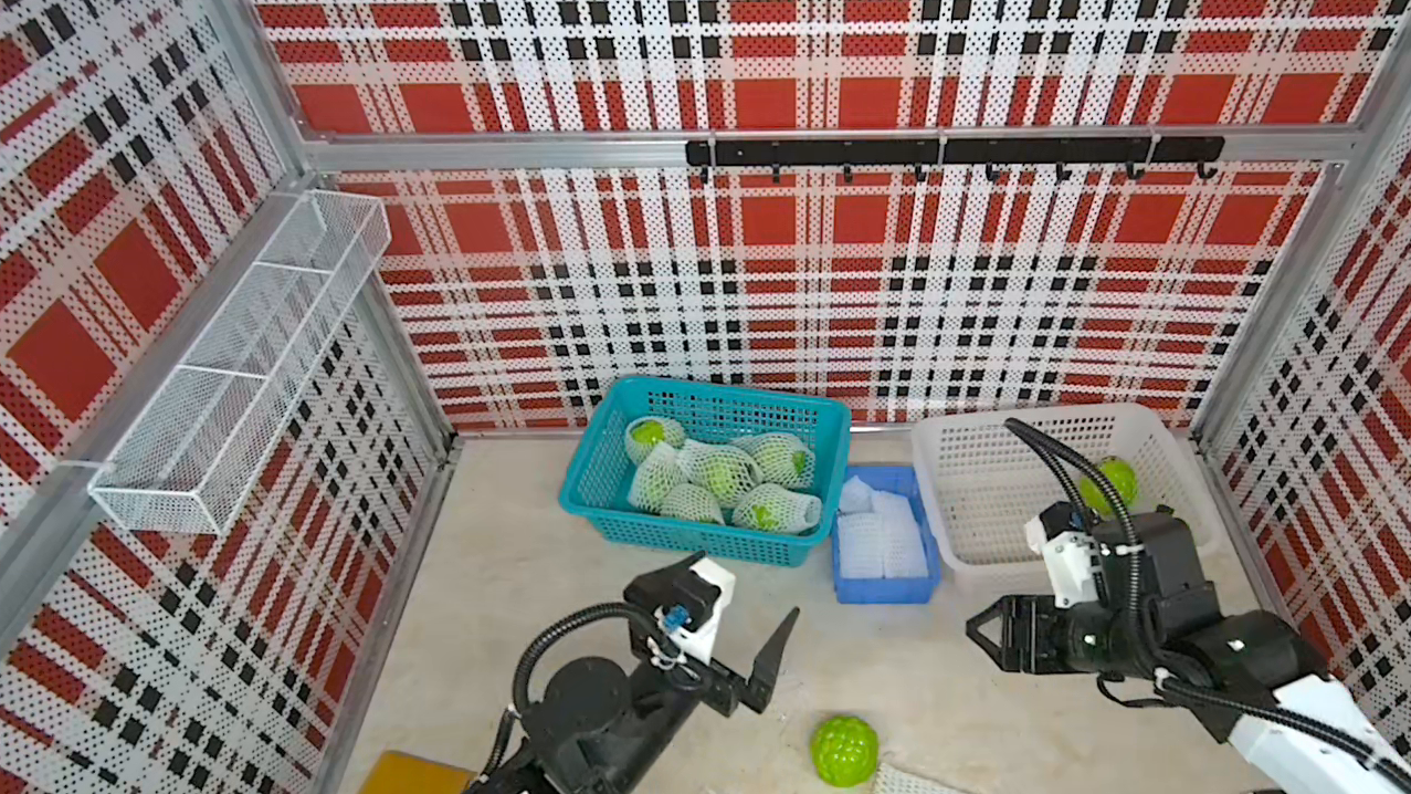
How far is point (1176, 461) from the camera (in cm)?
106.5
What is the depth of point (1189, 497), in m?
1.029
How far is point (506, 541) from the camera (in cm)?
111.2
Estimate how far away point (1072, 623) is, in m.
0.664
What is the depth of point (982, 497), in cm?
114.4
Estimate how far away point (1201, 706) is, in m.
0.535
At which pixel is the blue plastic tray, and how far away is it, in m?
(899, 479), 1.124 m
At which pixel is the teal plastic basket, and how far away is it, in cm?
(597, 476), 110.2 cm
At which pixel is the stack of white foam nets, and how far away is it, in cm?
(878, 535), 105.8 cm
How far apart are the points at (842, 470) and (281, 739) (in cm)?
71.8
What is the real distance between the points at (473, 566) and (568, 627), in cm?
66.3
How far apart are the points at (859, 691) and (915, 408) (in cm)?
50.7
